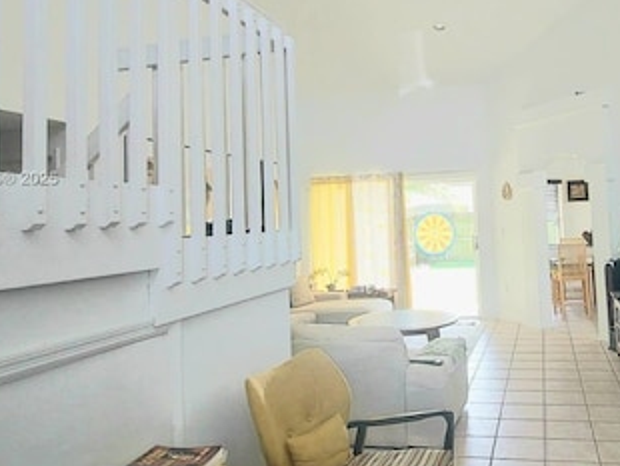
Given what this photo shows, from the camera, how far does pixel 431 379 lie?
3175mm

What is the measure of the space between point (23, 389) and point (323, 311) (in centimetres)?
411

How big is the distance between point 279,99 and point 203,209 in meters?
0.81

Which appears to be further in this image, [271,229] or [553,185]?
[553,185]

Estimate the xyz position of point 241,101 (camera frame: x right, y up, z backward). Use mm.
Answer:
(-276, 596, -2330)

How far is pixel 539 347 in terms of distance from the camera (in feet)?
17.1

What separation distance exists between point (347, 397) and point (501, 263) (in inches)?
194

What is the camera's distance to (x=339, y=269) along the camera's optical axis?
7.76m

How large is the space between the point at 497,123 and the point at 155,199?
584 centimetres

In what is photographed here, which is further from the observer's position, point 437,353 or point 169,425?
point 437,353

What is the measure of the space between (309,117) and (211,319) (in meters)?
6.10

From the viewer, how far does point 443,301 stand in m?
7.69

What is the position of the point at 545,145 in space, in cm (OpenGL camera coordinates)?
(294, 110, -573)

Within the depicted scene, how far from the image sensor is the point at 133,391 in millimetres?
1879

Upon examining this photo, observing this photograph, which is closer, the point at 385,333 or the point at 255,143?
the point at 255,143

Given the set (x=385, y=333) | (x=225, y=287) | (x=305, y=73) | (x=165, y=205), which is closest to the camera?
(x=165, y=205)

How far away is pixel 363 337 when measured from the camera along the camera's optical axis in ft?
10.8

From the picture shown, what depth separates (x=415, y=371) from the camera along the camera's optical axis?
10.6 feet

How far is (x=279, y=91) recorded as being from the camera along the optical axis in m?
2.62

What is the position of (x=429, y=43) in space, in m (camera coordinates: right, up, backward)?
(1.46, 2.34, -5.81)

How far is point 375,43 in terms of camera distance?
19.7 feet

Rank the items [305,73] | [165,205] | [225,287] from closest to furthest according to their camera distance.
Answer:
[165,205] < [225,287] < [305,73]

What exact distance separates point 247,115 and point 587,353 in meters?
4.33
